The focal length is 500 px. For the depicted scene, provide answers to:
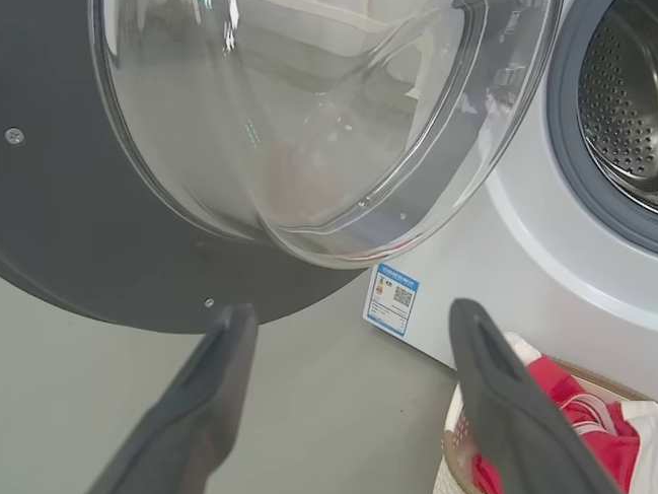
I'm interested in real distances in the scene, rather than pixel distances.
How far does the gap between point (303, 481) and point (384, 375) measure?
0.642ft

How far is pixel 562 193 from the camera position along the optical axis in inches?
20.17

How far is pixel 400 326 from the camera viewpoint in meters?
0.725

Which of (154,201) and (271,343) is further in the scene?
(271,343)

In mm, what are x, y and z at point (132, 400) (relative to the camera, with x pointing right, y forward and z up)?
(-243, 623, -189)

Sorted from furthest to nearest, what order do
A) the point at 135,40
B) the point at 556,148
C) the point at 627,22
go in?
the point at 627,22 > the point at 556,148 > the point at 135,40

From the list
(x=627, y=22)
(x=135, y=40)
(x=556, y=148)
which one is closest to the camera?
(x=135, y=40)

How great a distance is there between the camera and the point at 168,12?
218 mm

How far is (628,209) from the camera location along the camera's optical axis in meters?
0.487

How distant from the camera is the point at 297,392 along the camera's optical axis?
67.7 centimetres

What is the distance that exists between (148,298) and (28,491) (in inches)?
14.84

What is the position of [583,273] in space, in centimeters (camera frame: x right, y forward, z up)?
(28.3, 53.8, -2.9)

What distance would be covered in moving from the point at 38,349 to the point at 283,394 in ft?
1.083

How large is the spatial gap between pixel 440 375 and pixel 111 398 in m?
0.443

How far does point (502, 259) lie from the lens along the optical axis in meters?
0.570

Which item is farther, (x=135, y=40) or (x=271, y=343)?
(x=271, y=343)

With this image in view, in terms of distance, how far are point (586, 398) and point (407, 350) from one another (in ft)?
0.916

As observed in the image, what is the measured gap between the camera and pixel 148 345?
0.700 metres

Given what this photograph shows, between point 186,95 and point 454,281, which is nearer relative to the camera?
point 186,95

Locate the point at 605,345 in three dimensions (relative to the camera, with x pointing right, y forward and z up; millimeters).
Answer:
(312, 544, -111)

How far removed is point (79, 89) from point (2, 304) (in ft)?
2.128

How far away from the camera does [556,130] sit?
0.485 m

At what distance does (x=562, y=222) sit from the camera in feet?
1.726
